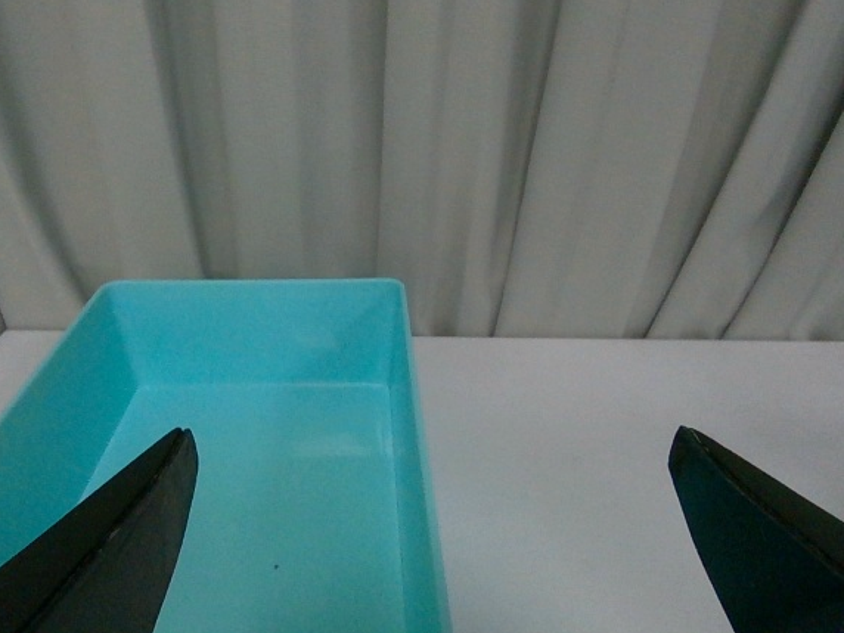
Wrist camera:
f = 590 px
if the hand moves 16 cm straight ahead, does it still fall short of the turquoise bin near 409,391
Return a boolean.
true
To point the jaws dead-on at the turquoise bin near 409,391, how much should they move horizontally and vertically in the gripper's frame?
right by 1.5 cm; down by 15.9 cm
